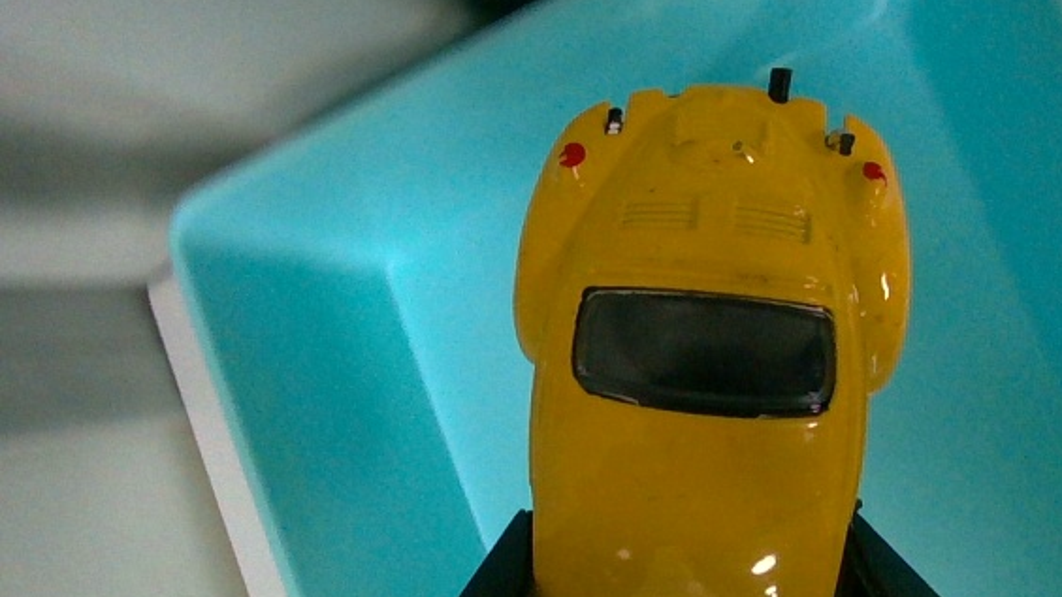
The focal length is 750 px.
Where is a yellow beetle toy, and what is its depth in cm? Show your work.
Location: (708, 407)
Opposite edges: (533, 407), (867, 407)
Span in pixels = 867 - 533 = 334 px
Real span ≈ 3.4 cm
Depth = focal length · real span / span in pixels = 750 · 3.4 / 334 = 7.6 cm
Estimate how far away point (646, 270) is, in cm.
7.6
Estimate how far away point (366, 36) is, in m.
0.193
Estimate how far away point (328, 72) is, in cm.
20.2
